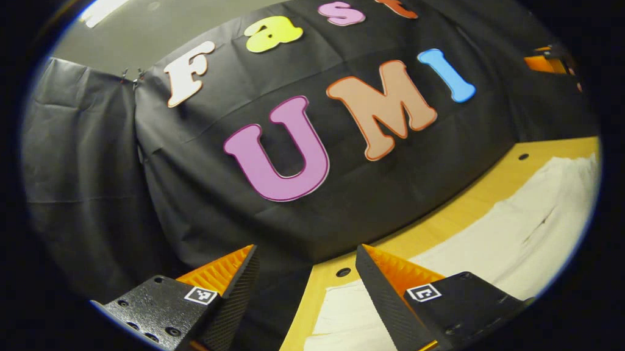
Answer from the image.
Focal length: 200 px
Of the spot at x=425, y=271 and the wooden table at x=467, y=207, the camera is closer to the spot at x=425, y=271.
The direct distance between the spot at x=468, y=131 and the wooden table at x=467, y=207 works out to 32 cm.
The direct distance between the spot at x=335, y=176 and the spot at x=425, y=271 works out to 52 cm.
From where the picture was taken, the spot at x=207, y=248 is about 61 cm away.
